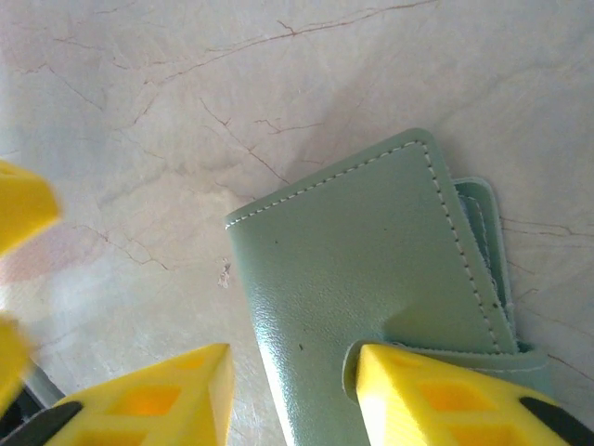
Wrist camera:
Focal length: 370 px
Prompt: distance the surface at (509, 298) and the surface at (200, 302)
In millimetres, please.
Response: Roughly 120 mm.

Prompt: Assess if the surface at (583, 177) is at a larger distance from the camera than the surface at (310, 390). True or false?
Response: false

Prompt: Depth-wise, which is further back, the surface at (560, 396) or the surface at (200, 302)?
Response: The surface at (200, 302) sits farther back.

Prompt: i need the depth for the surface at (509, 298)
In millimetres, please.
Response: 88 mm.

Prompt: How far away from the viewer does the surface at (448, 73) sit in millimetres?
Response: Depth: 88 mm.

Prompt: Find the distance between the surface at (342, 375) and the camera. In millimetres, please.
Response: About 97 mm from the camera.

